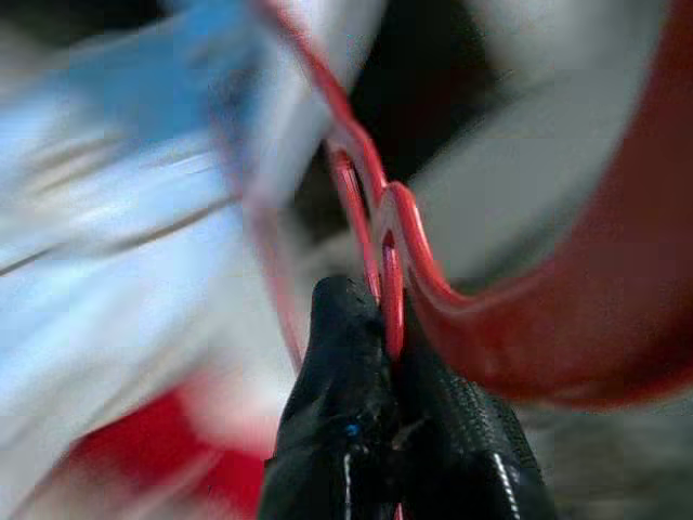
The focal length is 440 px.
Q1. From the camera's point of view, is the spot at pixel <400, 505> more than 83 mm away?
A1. Nope

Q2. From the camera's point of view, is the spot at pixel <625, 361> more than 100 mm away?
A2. Nope

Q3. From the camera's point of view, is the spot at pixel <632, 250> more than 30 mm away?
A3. Yep

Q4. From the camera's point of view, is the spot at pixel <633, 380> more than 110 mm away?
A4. Nope

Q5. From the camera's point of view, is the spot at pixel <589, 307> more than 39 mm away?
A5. Yep

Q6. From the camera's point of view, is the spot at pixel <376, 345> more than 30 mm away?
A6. Yep

